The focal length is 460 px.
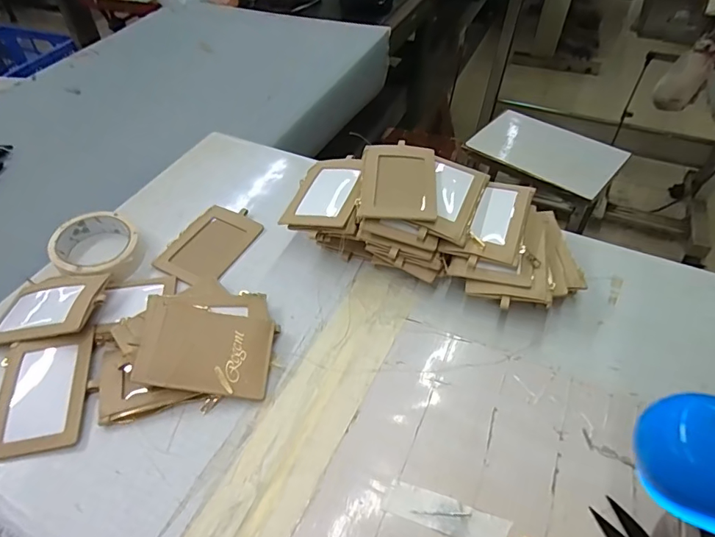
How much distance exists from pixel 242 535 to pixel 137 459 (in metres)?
0.105

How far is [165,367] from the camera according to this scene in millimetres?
373

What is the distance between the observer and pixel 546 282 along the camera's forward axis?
0.426 meters

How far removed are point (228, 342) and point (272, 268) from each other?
0.119 meters

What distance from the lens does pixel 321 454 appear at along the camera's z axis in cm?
36.1

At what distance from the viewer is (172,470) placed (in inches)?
13.59

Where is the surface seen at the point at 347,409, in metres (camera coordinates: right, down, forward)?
(-0.009, 0.119, 0.385)

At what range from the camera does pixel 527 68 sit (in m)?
2.238

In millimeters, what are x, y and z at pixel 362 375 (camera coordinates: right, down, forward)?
(4, 95, 406)

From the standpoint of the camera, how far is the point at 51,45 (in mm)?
1952

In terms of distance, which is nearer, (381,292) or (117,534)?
(117,534)

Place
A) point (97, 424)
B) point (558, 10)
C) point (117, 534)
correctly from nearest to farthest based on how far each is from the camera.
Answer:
point (117, 534)
point (97, 424)
point (558, 10)

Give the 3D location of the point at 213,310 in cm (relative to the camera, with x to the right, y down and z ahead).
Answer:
(-13.4, 3.9, 41.4)

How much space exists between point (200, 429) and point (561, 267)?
0.358 meters

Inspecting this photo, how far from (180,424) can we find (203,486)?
0.056m

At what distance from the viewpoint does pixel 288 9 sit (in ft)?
3.925

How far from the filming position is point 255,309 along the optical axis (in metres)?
0.431

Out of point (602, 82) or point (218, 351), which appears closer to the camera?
point (218, 351)

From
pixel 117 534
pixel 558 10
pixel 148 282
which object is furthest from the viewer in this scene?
pixel 558 10

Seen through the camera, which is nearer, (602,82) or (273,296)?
(273,296)

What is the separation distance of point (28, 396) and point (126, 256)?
0.212m

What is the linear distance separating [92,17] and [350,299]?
2.180 m

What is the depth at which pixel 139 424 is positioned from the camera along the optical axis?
0.369 metres
